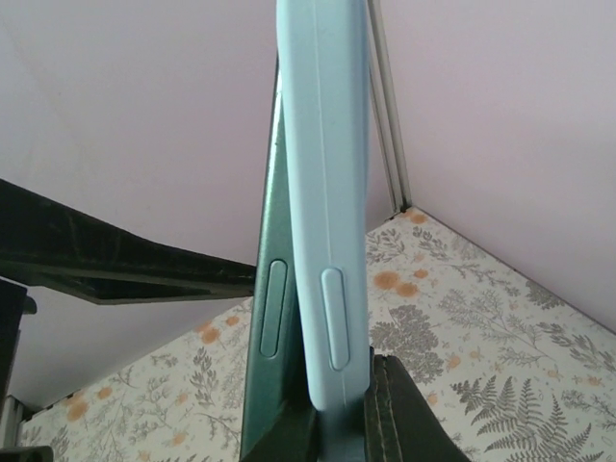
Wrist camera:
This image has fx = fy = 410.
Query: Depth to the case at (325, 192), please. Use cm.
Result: Roughly 6.1 centimetres.
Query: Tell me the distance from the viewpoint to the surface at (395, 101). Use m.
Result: 0.686 metres, roughly.
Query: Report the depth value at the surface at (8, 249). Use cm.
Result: 10.7 centimetres.
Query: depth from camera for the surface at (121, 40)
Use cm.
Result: Approximately 51.8 centimetres.
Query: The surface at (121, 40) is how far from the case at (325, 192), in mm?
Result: It comes to 557 millimetres.
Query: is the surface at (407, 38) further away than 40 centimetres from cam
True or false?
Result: True
